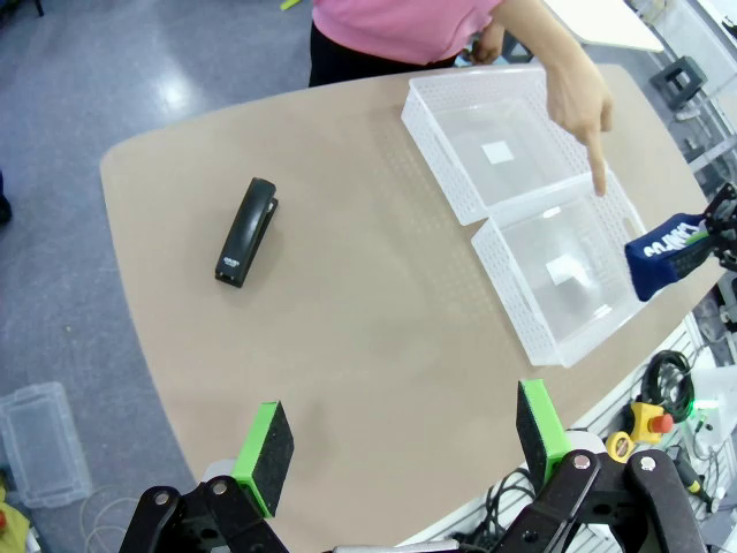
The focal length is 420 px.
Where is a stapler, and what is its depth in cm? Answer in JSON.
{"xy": [247, 230], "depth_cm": 43.1}
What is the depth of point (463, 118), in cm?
62.8
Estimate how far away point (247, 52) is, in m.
1.677
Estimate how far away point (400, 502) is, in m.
0.435
